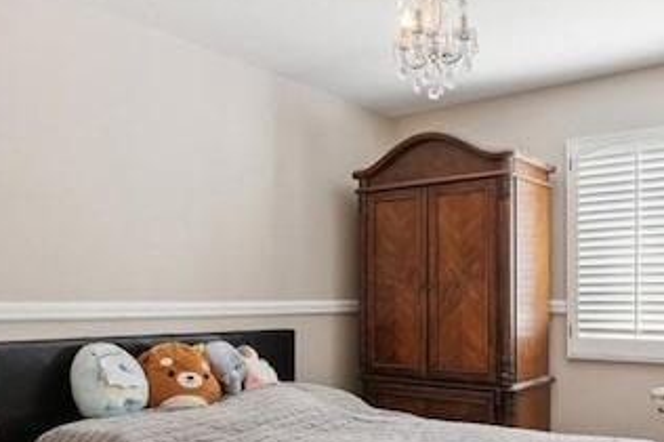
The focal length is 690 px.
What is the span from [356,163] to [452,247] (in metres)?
1.12

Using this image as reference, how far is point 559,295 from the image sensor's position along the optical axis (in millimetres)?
3967

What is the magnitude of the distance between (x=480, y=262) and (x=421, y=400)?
88cm

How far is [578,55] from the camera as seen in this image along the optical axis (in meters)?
3.65

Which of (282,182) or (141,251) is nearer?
(141,251)

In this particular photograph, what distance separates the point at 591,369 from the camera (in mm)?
3767

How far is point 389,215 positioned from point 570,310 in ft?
3.97

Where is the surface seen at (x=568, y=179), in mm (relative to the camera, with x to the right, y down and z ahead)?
(1407, -241, 3994)

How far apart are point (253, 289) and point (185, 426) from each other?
139 cm

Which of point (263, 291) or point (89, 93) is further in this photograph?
point (263, 291)

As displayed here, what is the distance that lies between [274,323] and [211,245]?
0.61 meters

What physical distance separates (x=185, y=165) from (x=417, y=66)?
5.31 feet

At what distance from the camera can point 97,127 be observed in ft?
10.9

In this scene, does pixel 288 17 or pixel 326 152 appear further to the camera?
pixel 326 152

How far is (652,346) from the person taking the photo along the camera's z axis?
3.53 meters

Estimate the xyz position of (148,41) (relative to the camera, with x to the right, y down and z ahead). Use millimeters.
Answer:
(-861, -845, 3554)

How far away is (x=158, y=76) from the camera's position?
11.7ft

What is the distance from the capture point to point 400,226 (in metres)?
4.08

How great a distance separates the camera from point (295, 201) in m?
4.22

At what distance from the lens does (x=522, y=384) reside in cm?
360

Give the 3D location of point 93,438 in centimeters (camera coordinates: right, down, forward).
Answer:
(-84, 78, 249)
